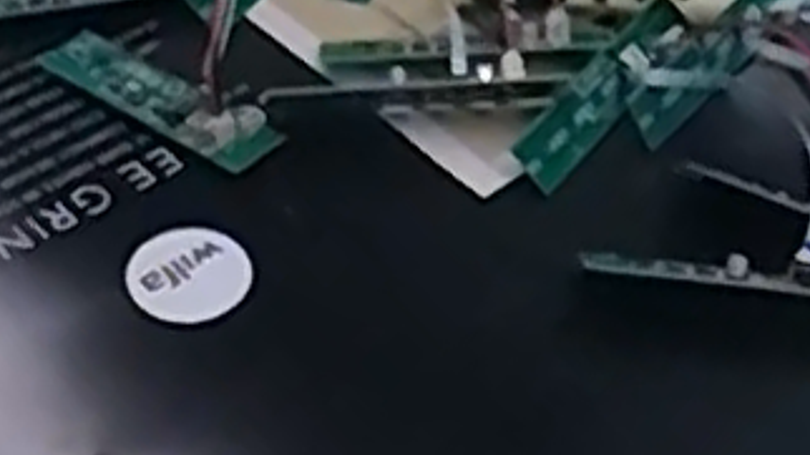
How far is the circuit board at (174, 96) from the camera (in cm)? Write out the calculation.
Opposite edges: (64, 44), (268, 155)
Real span ≈ 7.0 cm
Span in the image = √((268 − 64)² + (155 − 44)²) = 232 px
Focal length ≈ 1460 px
Depth = focal length × real span ÷ span in the image = 1460 × 7.0 ÷ 232 = 44.1 cm
